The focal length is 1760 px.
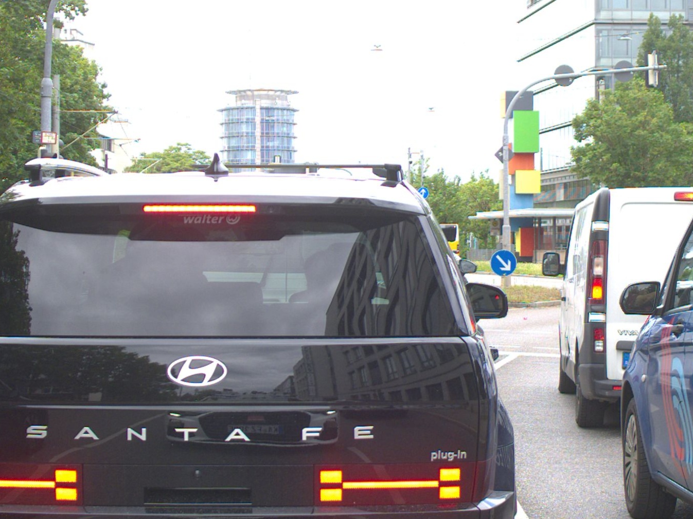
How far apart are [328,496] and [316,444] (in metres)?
0.15

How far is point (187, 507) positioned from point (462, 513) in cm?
80

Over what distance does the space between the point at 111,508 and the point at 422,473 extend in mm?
868

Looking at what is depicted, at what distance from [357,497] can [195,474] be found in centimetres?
46

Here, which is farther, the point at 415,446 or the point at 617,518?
the point at 617,518

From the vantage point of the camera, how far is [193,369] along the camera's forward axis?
487 cm

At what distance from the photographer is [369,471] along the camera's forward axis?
16.1ft

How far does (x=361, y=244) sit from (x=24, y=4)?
46.4 meters

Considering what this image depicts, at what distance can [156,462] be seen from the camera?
489cm

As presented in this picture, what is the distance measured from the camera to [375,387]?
4.90 meters

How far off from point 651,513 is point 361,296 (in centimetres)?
477

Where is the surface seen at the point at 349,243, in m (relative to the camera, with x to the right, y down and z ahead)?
(0.01, -0.04, 4.95)

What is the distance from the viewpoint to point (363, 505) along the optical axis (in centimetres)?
493

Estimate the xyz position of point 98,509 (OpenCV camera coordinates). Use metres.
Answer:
(-0.68, 0.69, 4.86)

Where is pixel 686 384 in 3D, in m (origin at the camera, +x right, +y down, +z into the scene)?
(1.62, 0.59, 8.43)

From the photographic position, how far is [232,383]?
4803mm

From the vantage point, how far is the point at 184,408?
4.63 meters

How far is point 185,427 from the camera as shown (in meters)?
4.67

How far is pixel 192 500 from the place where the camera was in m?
4.87

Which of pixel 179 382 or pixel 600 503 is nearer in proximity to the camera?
pixel 179 382

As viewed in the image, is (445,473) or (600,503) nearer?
(445,473)
